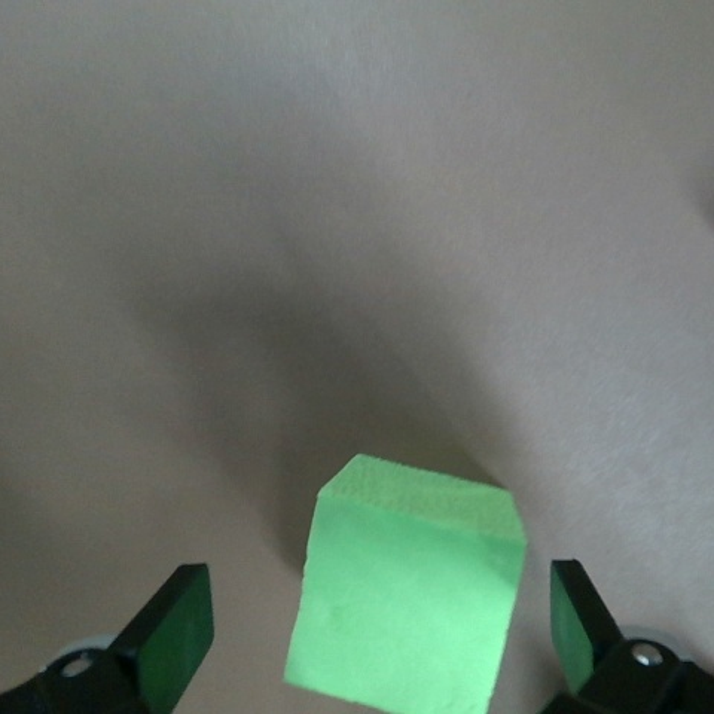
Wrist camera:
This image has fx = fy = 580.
left/right + up/down from the tool axis to the green block at (x=414, y=551)
Right: 0.9 cm, then up: 0.7 cm.

